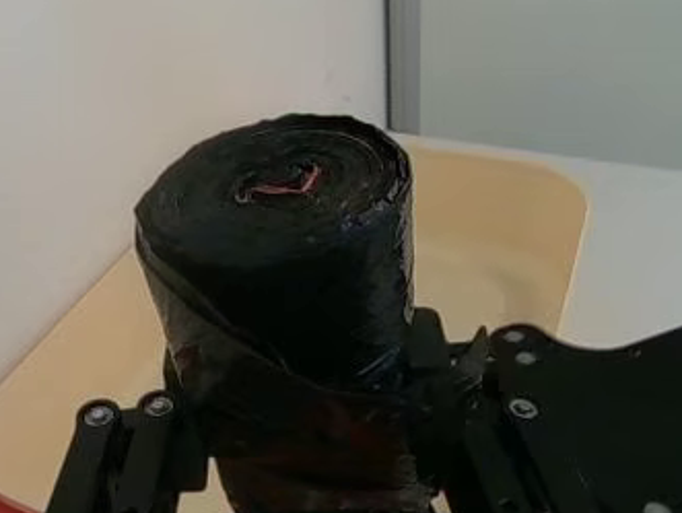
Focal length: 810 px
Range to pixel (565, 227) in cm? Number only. 59.0
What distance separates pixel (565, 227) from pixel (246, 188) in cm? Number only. 48.6
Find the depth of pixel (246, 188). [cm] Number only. 13.7
